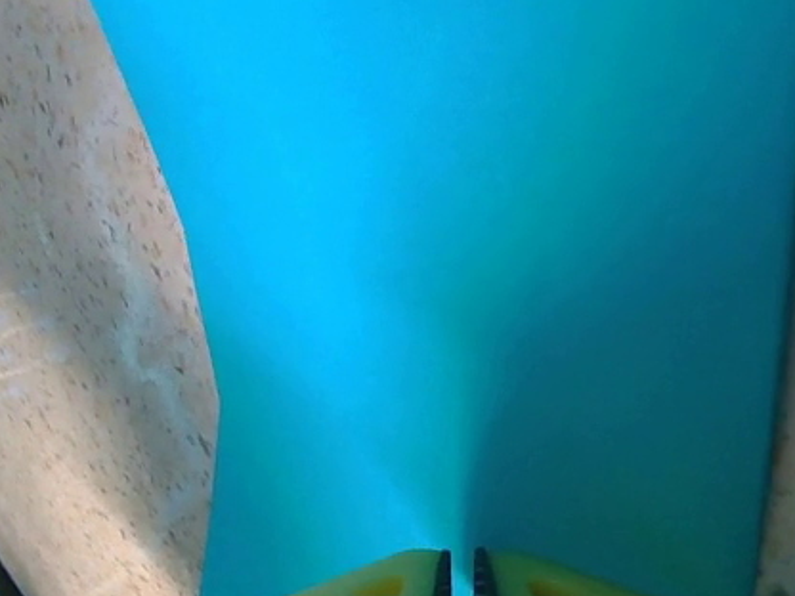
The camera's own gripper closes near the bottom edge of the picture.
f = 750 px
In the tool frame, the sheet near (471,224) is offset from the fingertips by 0 cm to the right, 5 cm up and 0 cm forward.
